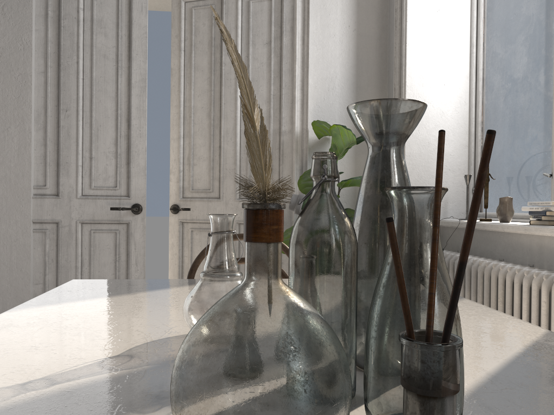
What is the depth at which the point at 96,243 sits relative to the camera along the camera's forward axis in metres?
3.47

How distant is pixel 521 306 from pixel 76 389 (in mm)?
2154

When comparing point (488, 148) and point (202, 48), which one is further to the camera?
point (202, 48)

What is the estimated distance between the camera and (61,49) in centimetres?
341

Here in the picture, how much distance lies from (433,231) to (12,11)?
12.8ft

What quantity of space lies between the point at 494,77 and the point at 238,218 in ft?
6.69

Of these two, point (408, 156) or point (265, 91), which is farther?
point (265, 91)

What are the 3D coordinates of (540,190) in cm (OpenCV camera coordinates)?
(145, -12, 264)

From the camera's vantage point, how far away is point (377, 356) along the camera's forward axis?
47 cm

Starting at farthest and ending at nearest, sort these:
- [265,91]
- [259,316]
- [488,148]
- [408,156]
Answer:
[265,91]
[408,156]
[259,316]
[488,148]

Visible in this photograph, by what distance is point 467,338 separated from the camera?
86 cm

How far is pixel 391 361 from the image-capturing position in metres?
0.46

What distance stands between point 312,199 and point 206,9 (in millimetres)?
3649

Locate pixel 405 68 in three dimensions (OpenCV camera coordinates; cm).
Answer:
(88, -98, 329)

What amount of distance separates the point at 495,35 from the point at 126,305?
2.98 meters

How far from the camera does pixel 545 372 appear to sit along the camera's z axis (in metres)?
0.69

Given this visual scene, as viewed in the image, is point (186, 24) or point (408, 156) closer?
point (408, 156)

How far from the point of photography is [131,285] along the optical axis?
54.8 inches

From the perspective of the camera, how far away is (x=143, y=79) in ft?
11.4

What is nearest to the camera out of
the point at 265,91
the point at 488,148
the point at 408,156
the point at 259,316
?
the point at 488,148

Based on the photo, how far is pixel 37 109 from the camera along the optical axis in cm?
342

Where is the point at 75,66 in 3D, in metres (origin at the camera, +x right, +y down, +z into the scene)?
(-1.44, -1.04, 3.43)

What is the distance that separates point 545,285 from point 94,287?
173 cm
